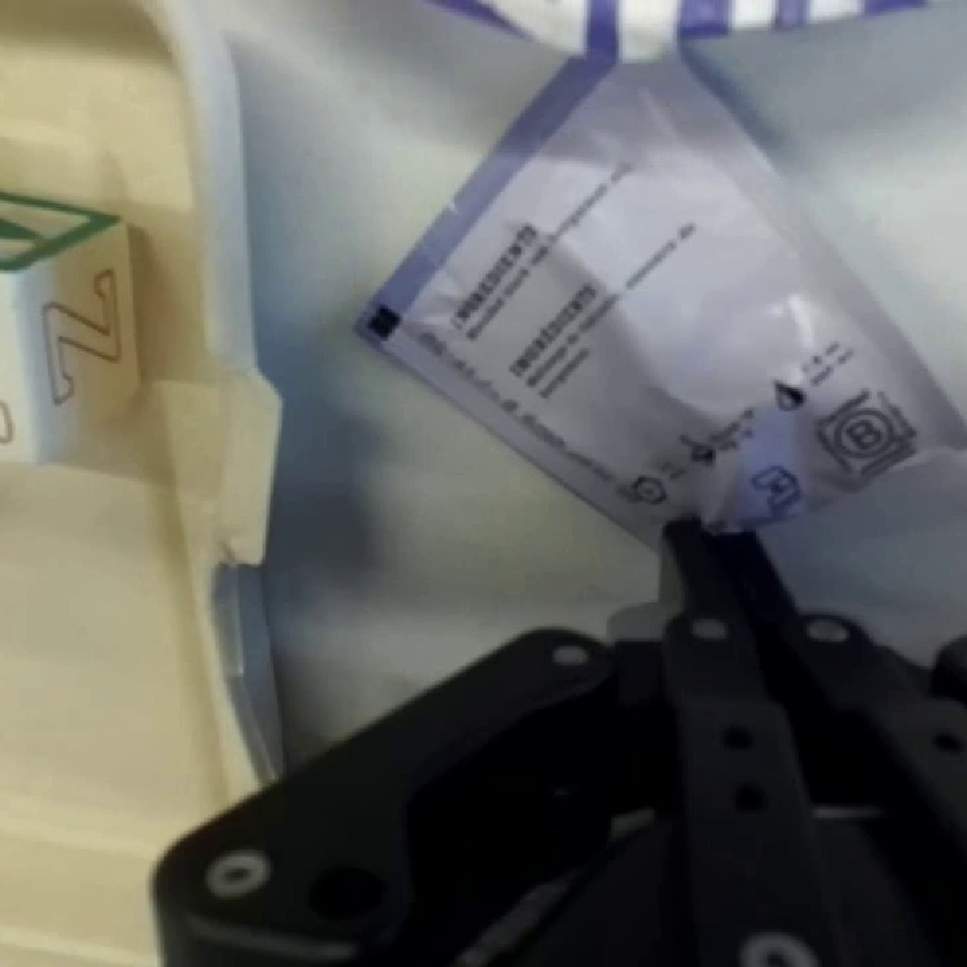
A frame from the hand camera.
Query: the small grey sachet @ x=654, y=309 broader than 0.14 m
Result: no
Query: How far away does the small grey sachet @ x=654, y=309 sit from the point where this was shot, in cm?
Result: 14.8 cm
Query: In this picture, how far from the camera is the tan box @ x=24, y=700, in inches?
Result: 8.7 in
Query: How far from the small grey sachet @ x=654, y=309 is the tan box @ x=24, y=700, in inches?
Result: 6.6 in
